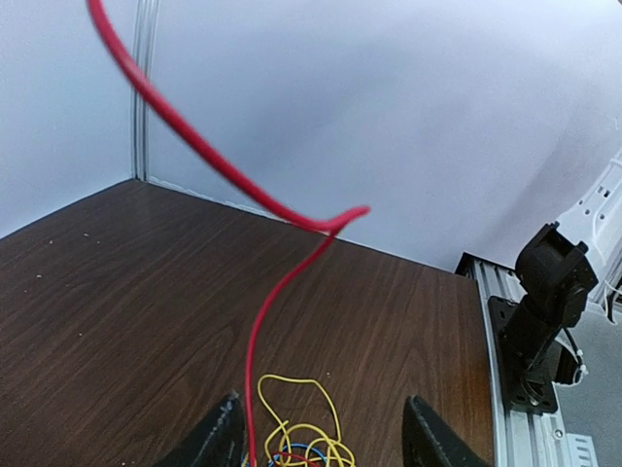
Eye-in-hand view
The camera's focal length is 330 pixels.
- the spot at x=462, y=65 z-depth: 41 cm
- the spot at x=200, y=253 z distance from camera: 43 cm
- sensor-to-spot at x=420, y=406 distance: 8 cm
